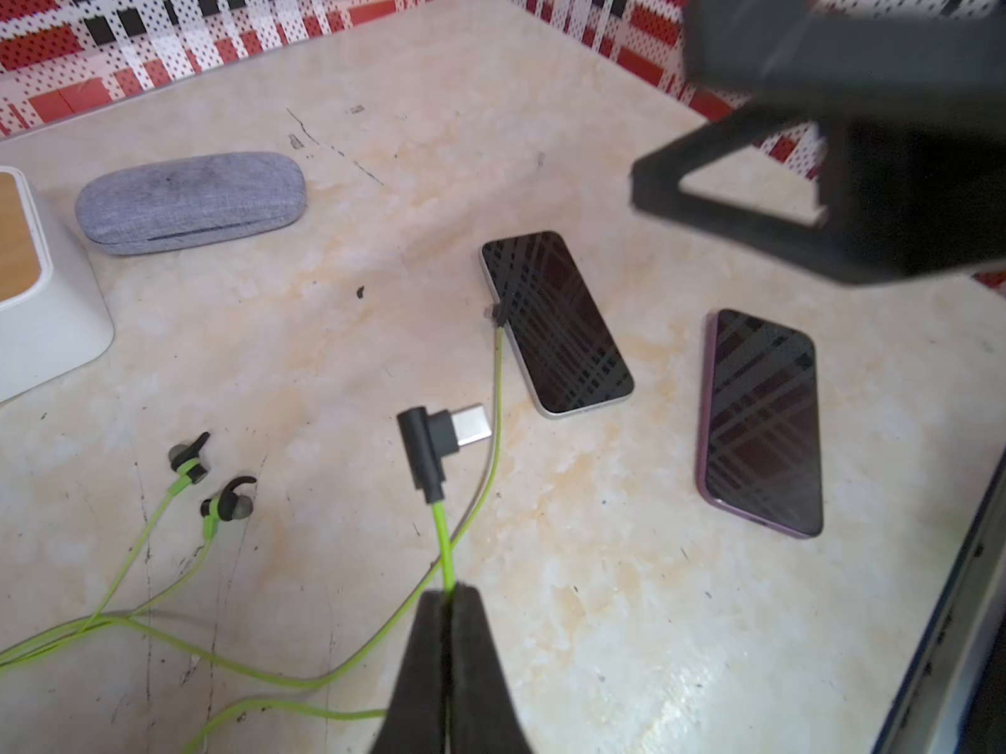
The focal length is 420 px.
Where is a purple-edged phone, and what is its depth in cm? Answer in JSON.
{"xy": [761, 446], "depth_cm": 27.4}
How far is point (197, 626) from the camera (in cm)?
21.7
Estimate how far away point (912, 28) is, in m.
0.060
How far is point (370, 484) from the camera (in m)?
0.256
